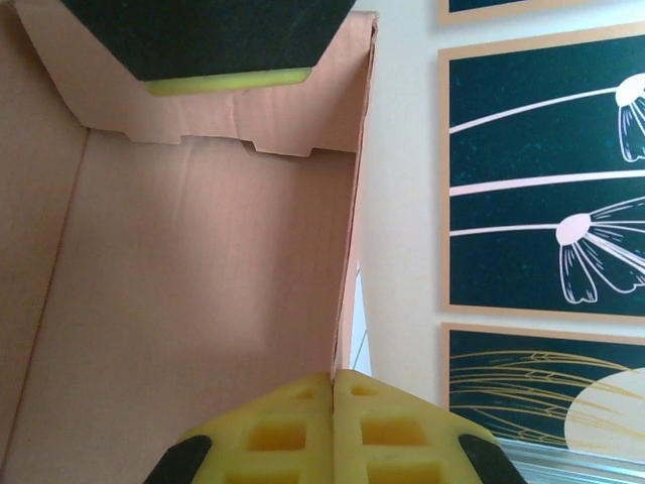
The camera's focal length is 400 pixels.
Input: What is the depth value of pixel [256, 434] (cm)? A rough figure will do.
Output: Approximately 7 cm.
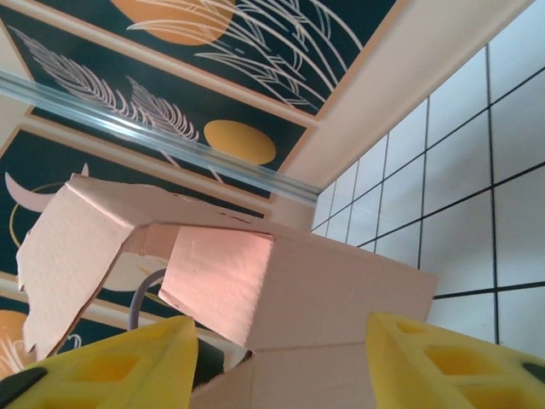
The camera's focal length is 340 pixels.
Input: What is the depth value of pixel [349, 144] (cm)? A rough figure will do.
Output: Approximately 70 cm.
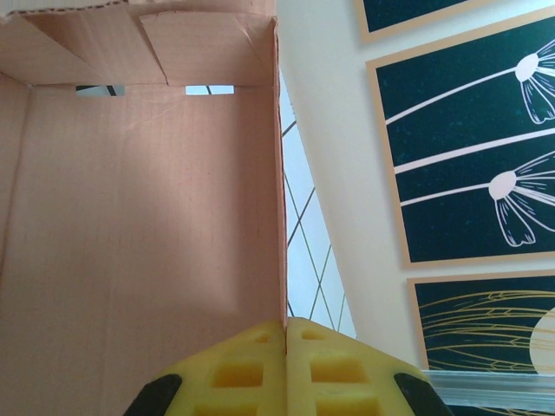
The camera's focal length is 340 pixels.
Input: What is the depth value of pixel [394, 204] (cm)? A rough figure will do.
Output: Approximately 52 cm.
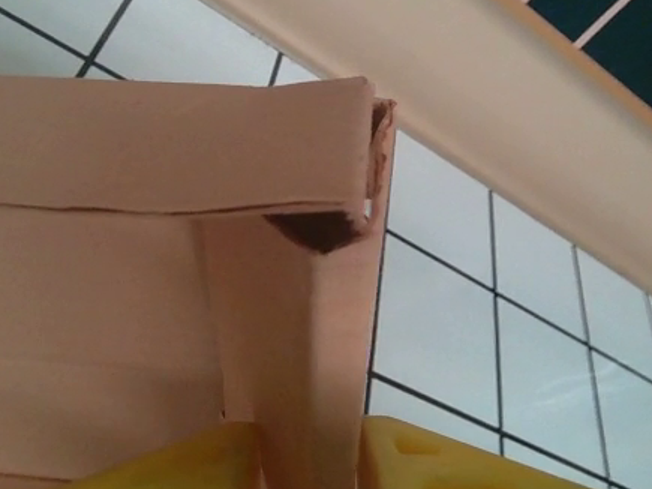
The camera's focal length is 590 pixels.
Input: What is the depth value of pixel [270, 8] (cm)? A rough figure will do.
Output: Approximately 41 cm.
